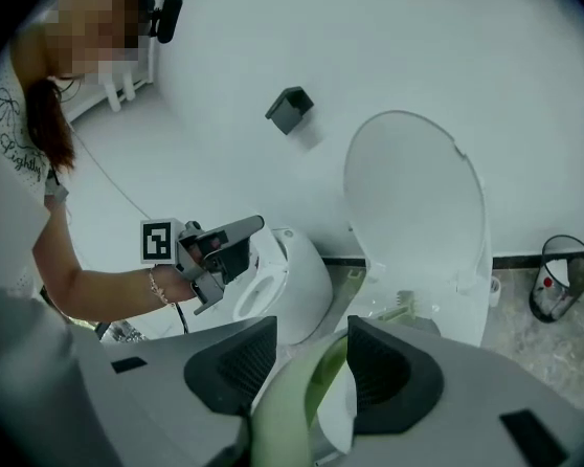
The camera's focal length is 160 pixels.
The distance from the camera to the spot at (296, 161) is 83.2 cm.
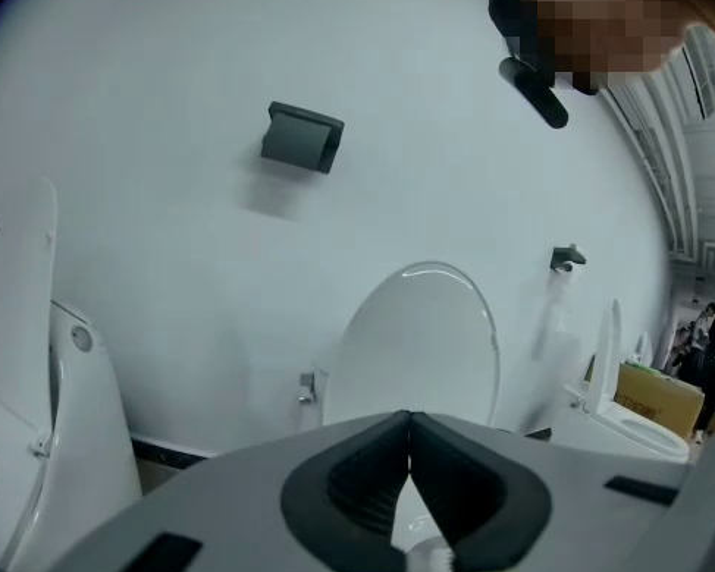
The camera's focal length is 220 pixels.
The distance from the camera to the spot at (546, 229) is 72.7 cm.
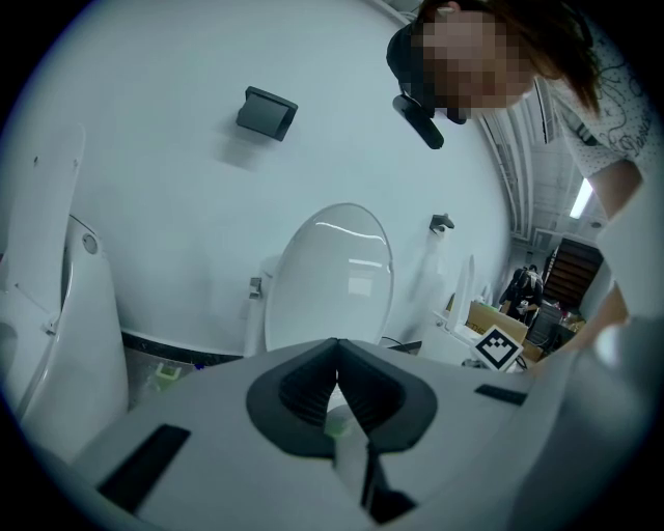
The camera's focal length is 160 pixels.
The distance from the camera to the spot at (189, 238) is 42.1 cm.
